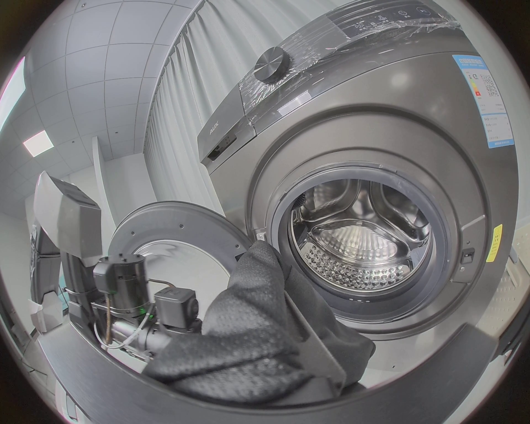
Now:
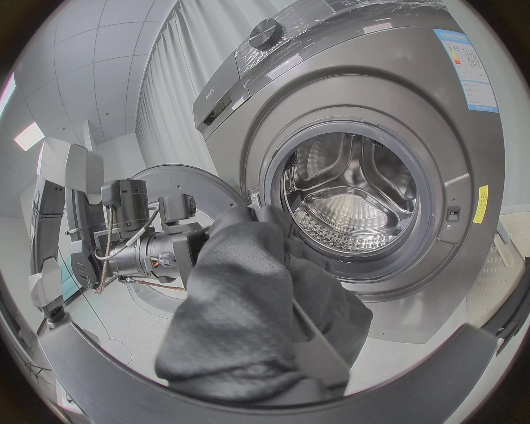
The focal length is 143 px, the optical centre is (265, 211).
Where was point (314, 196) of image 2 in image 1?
[321, 227]
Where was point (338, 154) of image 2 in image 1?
[346, 186]
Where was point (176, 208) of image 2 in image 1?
moved
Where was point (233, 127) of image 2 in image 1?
[238, 165]
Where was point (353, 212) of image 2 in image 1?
[361, 242]
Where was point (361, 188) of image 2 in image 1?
[369, 220]
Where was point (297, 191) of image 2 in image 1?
[304, 222]
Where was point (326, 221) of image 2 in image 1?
[333, 252]
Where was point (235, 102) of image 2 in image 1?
[240, 139]
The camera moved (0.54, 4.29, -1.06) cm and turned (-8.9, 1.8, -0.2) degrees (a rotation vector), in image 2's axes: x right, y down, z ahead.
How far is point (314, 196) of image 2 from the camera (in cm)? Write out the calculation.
Match in image 1: (321, 227)
Lens distortion: small
Without the rotation = (321, 227) rotated by (8.9, -1.8, 0.2) degrees = (316, 205)
Parallax in y = 205 - 196 = 9 px, too small to triangulate
Estimated depth ≈ 58.8 cm
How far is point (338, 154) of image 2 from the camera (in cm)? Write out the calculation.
Match in image 1: (346, 186)
Lens distortion: too large to triangulate
Estimated depth ≈ 43.7 cm
